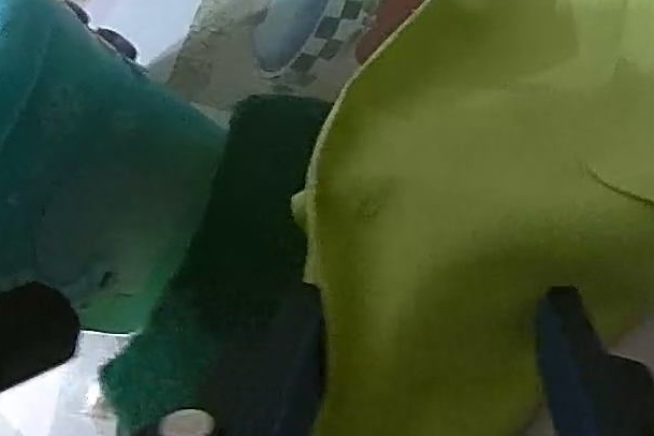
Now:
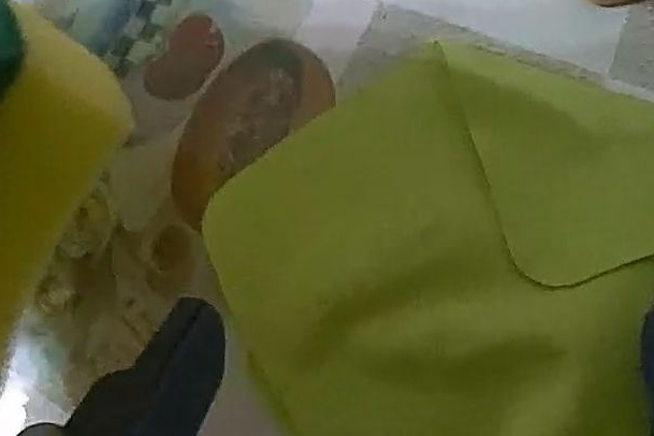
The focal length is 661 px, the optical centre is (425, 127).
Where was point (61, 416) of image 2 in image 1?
hidden
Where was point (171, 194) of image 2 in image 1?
hidden
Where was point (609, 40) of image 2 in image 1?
out of view
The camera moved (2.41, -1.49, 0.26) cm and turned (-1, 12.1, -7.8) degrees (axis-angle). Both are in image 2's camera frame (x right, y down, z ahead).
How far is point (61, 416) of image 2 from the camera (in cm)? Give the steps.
Match in image 1: hidden, so can't triangulate
Depth ≈ 13.9 cm
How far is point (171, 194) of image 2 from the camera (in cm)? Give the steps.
Match in image 1: hidden, so can't triangulate
Depth ≈ 15.7 cm
